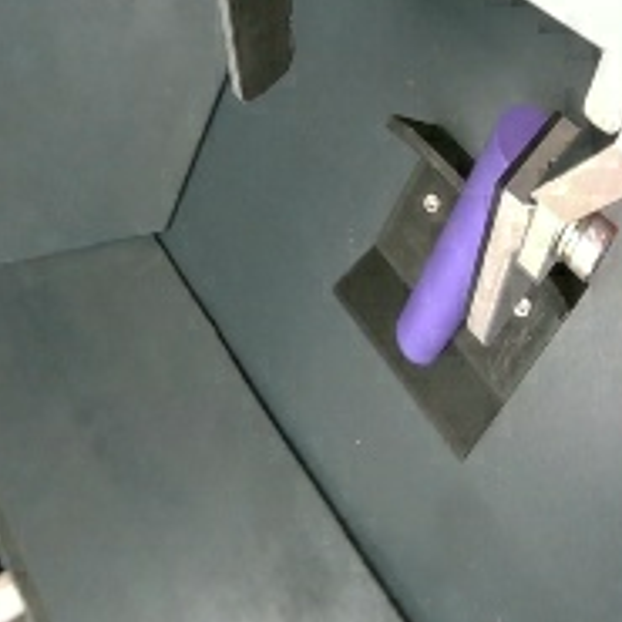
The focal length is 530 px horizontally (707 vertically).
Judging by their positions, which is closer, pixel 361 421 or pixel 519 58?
pixel 519 58

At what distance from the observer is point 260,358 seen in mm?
456

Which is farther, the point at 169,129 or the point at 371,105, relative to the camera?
the point at 169,129

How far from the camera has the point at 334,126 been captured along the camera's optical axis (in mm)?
385

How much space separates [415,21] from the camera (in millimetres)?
341

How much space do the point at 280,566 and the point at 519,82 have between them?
310 millimetres

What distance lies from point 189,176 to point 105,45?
106 millimetres

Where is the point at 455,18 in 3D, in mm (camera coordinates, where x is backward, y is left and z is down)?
(-326, -93, -141)

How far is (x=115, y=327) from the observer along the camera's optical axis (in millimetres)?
480

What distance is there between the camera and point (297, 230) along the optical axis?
0.416m

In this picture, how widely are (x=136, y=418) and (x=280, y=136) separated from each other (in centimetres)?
21.4

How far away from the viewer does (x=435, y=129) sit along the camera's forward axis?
32.1cm

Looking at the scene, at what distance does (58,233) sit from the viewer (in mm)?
493

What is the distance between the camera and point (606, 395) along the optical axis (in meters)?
0.304

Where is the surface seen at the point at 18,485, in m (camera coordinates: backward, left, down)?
(-0.439, 0.235, 0.105)

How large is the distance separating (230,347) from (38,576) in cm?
19.6

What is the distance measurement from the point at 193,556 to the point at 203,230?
206mm

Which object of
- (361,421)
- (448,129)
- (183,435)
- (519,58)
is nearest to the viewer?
(519,58)

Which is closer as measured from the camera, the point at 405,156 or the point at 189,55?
the point at 405,156

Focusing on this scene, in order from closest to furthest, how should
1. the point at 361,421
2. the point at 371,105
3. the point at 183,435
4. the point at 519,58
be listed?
the point at 519,58
the point at 371,105
the point at 361,421
the point at 183,435

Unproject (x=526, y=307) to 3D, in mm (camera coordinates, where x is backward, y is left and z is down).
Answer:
(-313, -131, -2)

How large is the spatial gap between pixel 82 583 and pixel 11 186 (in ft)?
0.854

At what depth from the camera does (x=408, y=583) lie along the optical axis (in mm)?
398
